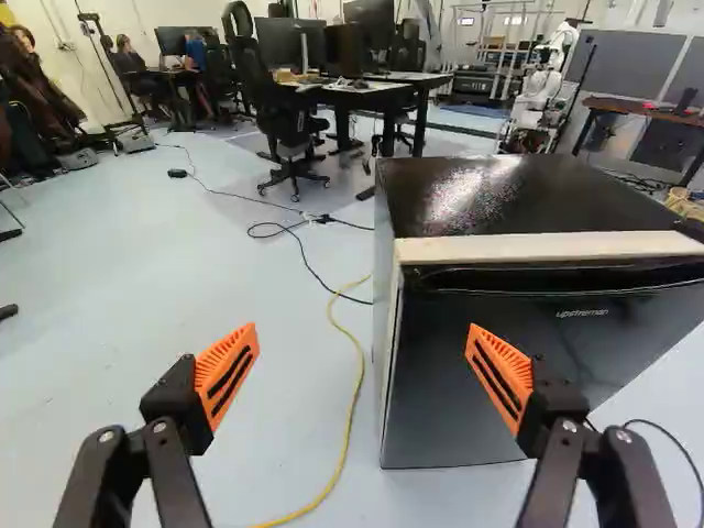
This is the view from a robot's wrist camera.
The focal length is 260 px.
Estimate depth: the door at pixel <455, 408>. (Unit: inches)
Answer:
20.8 in
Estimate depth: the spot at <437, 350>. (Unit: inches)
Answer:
15.4 in
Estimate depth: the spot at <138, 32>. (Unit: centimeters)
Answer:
389.7 cm
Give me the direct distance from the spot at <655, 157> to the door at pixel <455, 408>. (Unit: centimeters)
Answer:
349.5 cm
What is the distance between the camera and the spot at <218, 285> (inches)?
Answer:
57.4 in
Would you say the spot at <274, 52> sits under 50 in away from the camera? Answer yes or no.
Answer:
no
